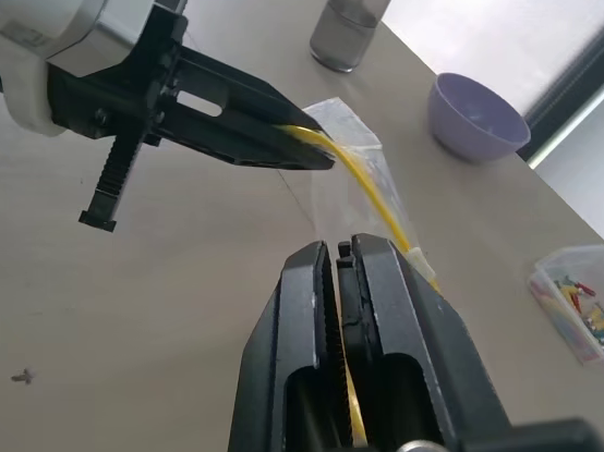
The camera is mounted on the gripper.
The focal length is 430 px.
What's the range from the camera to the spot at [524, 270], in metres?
0.438 m, roughly.
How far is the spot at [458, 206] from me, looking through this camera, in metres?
0.468 m or so.
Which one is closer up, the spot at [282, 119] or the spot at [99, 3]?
The spot at [99, 3], I think.
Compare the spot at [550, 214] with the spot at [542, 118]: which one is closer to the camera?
The spot at [550, 214] is in front.
